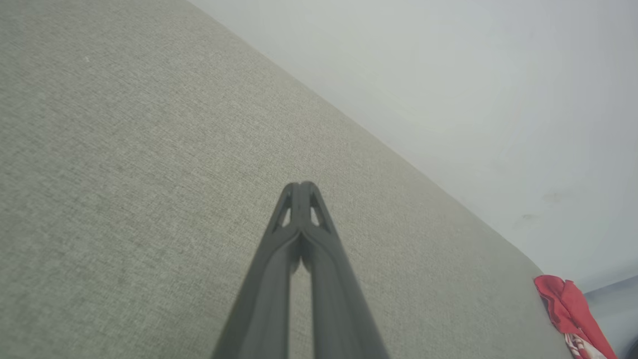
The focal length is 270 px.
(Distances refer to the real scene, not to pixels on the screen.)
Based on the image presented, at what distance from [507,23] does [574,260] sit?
830 millimetres

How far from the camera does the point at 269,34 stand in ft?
1.901

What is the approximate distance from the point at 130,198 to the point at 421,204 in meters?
0.352

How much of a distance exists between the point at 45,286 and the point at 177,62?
225mm

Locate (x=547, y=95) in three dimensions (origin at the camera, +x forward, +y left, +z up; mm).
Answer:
(580, -499, 184)

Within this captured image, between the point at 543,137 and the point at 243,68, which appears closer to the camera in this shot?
the point at 243,68

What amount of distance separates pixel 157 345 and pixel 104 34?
0.873ft

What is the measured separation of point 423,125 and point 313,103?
0.374m

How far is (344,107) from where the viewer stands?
659 mm

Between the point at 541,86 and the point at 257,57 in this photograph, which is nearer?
the point at 257,57

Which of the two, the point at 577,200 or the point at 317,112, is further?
the point at 577,200

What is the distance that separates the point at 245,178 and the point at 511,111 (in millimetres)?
650

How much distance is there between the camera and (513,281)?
0.438m

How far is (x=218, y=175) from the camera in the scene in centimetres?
21.4

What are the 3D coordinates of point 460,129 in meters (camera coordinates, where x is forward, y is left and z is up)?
(0.657, -0.342, 0.122)

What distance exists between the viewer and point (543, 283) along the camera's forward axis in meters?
0.506

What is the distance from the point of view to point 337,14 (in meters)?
0.538

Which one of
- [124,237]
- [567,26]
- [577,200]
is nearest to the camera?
[124,237]

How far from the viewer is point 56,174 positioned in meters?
0.149

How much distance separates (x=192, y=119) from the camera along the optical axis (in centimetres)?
23.2

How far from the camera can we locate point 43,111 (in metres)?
0.162

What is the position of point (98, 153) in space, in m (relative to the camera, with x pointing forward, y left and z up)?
(0.169, 0.143, 0.017)

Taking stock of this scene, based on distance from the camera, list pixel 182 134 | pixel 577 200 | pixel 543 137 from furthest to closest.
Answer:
1. pixel 577 200
2. pixel 543 137
3. pixel 182 134
